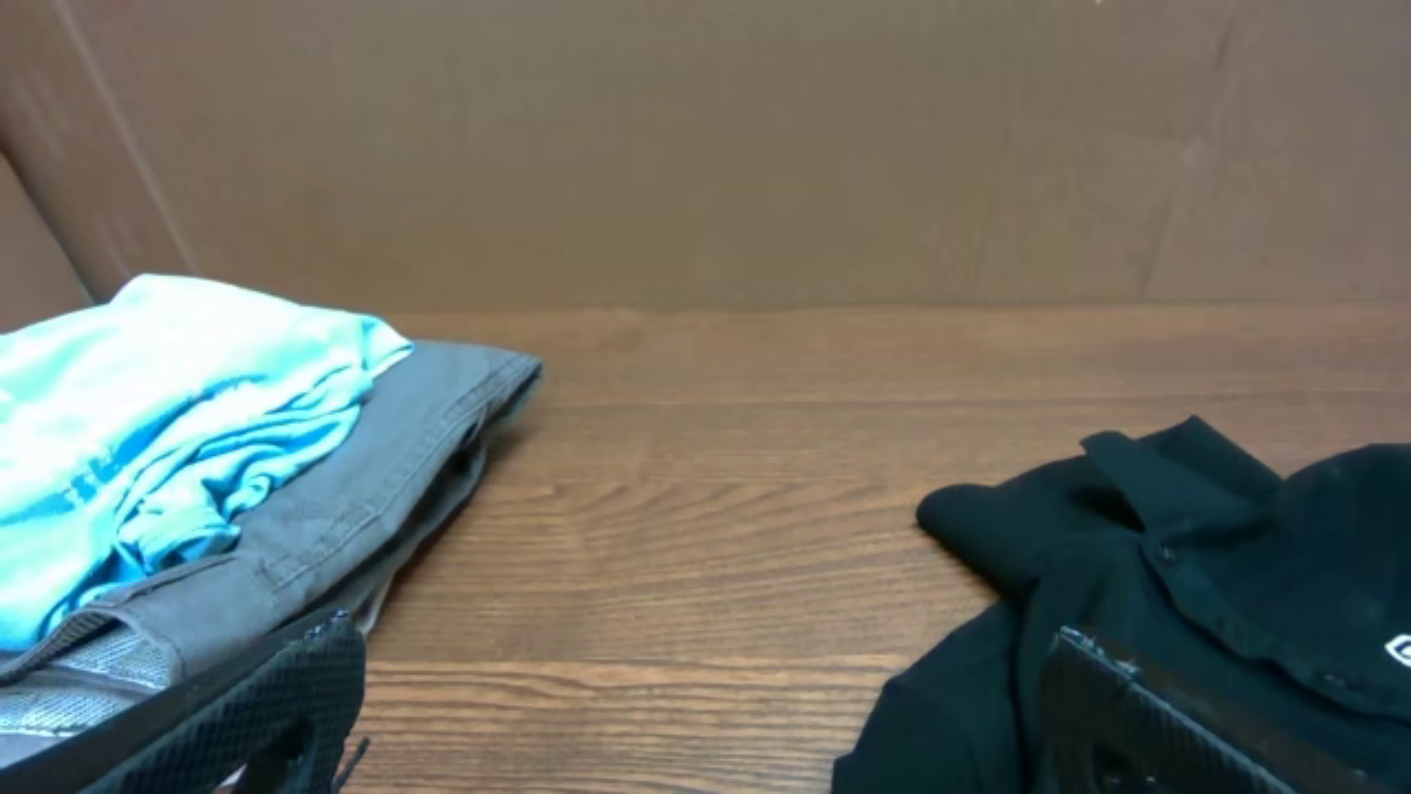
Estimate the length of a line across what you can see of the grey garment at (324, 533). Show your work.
Physical span ≈ 25.1 cm
Edge pixels: (60, 735), (539, 370)
Span in the image = √((539 - 60)² + (735 - 370)²) = 602 px
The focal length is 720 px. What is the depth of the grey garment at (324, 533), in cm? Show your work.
Distance from the camera = focal length · physical span / span in the image = 720 · 25.1 / 602 = 30.0 cm
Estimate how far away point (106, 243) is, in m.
0.596
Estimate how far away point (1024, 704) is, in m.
0.260
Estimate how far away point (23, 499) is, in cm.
26.0
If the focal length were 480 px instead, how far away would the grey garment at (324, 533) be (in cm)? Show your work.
Distance from the camera = focal length · physical span / span in the image = 480 · 25.1 / 602 = 20.0 cm
